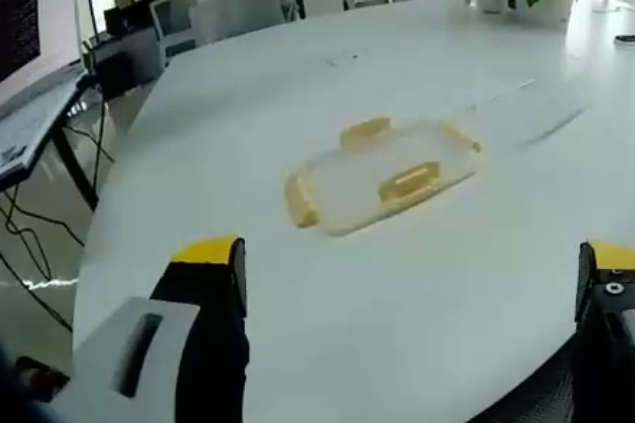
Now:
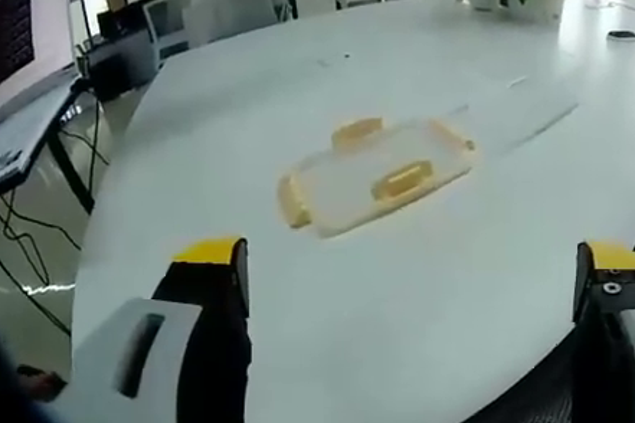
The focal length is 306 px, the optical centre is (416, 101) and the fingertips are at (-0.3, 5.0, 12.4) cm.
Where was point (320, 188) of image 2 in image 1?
[328, 187]
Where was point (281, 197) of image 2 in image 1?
[288, 196]
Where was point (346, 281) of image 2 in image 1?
[352, 281]
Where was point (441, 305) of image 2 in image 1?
[447, 307]
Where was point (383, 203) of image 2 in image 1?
[390, 204]
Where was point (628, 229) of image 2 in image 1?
[632, 231]
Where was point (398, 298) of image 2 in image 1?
[404, 299]
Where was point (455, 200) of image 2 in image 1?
[463, 202]
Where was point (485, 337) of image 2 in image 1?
[491, 340]
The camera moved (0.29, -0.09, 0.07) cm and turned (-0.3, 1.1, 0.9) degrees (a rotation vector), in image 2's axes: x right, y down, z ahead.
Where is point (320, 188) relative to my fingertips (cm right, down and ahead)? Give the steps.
Match in image 1: (328, 187)
Lens distortion: small
Corrected for the turn = (328, 187) rotated by (0.3, -1.1, -0.9) degrees = (323, 187)
Shift in x = 323 − 320 = 3 px, too small to triangulate
Depth ≈ 28.3 cm
Right of the camera ≈ -9.4 cm
Down from the camera ≈ 8.6 cm
From the fingertips = (right, down, depth) − fingertips = (-9.4, 8.6, 28.3) − (-0.3, 5.0, 12.4) = (-9.1, 3.6, 15.9) cm
Would closing now pinch that exact spot? no
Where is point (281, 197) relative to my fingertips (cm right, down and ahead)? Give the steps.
Match in image 1: (288, 196)
Lens distortion: too large to triangulate
Depth ≈ 27.3 cm
Right of the camera ≈ -13.4 cm
Down from the camera ≈ 9.6 cm
From the fingertips = (right, down, depth) − fingertips = (-13.4, 9.6, 27.3) − (-0.3, 5.0, 12.4) = (-13.1, 4.6, 14.9) cm
Would closing now pinch that exact spot? no
